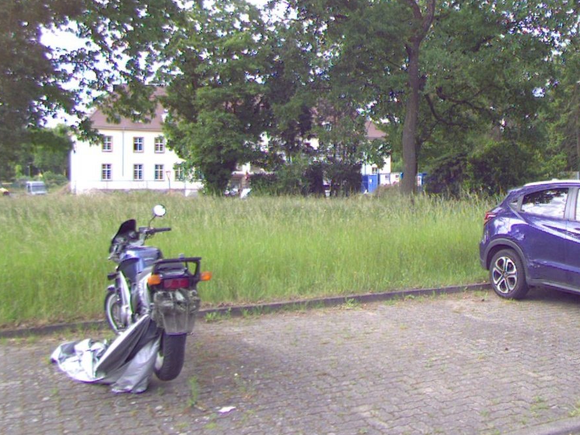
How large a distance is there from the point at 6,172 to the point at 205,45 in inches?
1389

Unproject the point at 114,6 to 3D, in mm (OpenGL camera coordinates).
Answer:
(-6723, 7840, -25281)

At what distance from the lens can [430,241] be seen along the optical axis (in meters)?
10.2

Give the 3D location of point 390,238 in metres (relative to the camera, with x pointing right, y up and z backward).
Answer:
(1.64, -0.32, -10.32)

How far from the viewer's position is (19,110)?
21.1 m

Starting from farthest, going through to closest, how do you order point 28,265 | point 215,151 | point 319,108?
point 215,151, point 319,108, point 28,265

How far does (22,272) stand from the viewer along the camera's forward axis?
7.70 metres

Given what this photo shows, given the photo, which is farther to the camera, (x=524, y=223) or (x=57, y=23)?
(x=57, y=23)

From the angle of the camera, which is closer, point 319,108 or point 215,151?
point 319,108

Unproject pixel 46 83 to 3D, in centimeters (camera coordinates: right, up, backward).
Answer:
(-925, 496, -2555)

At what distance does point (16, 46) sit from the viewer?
1983cm

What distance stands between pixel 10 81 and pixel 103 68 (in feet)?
28.0

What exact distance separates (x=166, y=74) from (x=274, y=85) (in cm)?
852

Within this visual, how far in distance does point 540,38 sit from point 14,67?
18.2 meters

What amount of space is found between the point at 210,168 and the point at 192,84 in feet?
22.6

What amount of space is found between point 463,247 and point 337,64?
54.7 ft

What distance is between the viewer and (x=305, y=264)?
897 centimetres

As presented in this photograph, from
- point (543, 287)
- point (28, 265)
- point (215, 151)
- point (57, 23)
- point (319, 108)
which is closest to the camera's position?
point (28, 265)

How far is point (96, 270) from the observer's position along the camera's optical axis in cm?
809

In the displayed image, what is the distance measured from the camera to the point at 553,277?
25.4 ft

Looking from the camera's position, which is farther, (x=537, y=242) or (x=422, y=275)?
(x=422, y=275)

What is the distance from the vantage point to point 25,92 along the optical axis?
21.0m

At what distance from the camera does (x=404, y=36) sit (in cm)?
2565
